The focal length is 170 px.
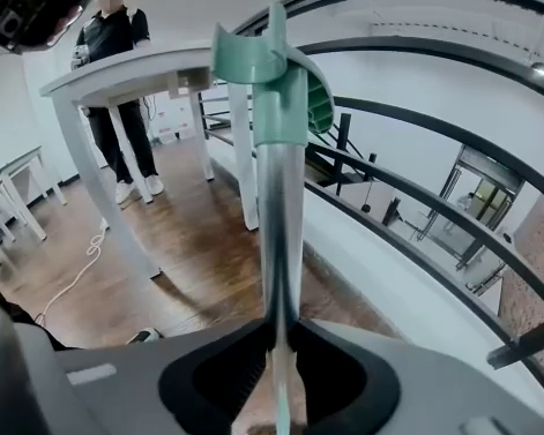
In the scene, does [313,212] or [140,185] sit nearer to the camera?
[313,212]

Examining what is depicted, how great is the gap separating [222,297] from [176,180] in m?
1.240

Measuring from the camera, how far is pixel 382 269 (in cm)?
53.1

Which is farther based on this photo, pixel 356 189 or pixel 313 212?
pixel 356 189

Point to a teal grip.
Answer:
(259, 61)

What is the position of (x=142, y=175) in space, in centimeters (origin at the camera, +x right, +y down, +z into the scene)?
(-96.0, -32.2, 114.6)

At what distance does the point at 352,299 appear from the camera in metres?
0.553

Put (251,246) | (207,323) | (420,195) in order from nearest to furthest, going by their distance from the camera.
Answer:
1. (420,195)
2. (207,323)
3. (251,246)

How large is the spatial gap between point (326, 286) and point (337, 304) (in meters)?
0.080

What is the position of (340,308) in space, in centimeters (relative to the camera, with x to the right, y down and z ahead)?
(23.6, 31.7, 53.1)

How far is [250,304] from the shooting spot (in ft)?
1.872

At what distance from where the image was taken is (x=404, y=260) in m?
0.533

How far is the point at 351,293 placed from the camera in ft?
1.877

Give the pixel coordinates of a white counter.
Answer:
[127,73]

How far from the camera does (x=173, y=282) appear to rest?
64.9cm

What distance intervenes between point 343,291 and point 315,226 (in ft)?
0.954

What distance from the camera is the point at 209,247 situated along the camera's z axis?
801 mm

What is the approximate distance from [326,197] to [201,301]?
0.638m

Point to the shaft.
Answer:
[278, 234]

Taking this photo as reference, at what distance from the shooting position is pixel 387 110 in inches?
14.49
